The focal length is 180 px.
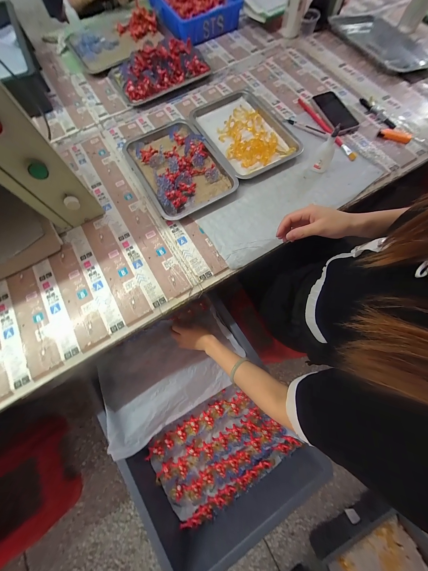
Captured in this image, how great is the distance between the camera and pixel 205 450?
19.89 inches

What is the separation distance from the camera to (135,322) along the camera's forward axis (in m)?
0.38

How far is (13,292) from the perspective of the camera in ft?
1.33

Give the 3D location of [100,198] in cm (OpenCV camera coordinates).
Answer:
(-29.9, -22.9, 48.6)

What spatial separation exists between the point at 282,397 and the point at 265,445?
301mm

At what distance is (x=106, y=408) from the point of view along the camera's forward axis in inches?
18.75

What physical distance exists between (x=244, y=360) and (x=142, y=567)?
1287 millimetres

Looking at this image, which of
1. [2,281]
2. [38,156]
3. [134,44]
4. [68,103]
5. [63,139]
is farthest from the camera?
[134,44]

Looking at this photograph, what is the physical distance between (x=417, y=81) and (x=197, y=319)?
1059mm

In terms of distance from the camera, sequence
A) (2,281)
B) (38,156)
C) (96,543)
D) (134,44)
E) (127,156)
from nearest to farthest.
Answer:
(38,156) → (2,281) → (127,156) → (134,44) → (96,543)

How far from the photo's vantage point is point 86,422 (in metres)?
1.01

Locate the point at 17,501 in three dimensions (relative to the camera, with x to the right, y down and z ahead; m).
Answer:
(-0.784, 0.864, 0.733)

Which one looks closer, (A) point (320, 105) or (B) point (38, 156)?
(B) point (38, 156)

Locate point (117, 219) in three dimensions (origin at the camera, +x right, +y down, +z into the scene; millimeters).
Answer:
(-243, -167, 463)

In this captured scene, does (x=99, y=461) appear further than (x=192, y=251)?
Yes

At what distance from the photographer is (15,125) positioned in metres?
0.28

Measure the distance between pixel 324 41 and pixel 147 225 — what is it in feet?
3.00

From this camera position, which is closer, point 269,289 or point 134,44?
point 269,289

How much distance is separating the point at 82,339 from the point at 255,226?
44.9cm

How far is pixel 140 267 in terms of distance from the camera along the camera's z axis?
41.4 centimetres

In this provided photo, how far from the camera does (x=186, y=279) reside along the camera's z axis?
0.40 m

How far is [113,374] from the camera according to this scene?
535 millimetres

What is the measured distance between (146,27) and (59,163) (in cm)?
87.9
